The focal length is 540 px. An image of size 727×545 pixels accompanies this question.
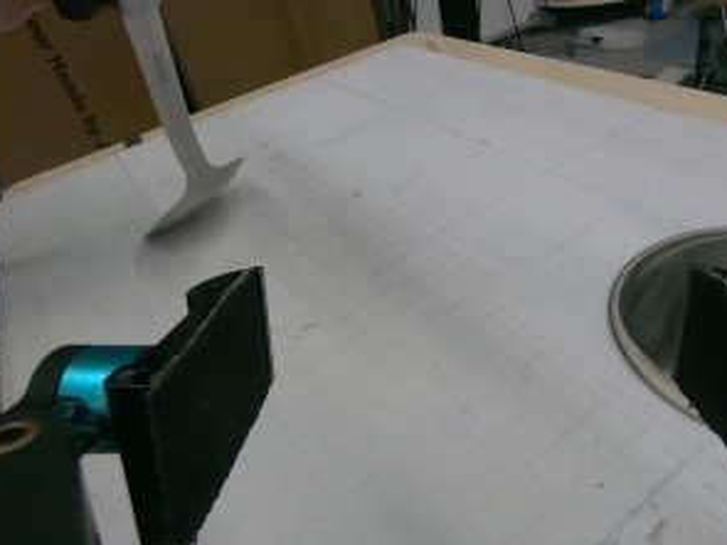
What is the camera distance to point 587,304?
272mm

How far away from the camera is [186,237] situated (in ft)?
1.41

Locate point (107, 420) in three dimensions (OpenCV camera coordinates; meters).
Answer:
(-0.032, 0.019, 0.071)

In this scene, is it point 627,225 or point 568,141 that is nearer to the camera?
point 627,225

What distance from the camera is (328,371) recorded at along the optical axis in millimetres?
281

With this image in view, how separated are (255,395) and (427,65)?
1.971 ft

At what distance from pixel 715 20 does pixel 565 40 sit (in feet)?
3.92

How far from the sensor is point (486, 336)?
0.27 metres

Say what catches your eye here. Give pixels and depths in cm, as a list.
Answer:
- blade [190,191]: 42.1 cm

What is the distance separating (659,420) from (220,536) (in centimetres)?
18.7

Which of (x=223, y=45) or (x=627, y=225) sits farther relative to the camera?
(x=223, y=45)

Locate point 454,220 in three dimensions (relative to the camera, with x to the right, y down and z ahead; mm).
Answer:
(63, -35, 362)

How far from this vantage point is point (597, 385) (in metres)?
0.23

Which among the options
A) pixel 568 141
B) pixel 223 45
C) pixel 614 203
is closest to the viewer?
pixel 614 203

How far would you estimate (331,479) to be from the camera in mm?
230

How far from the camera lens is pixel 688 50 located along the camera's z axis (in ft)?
7.21

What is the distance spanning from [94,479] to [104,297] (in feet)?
0.51

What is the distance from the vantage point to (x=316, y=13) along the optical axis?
1.77 m
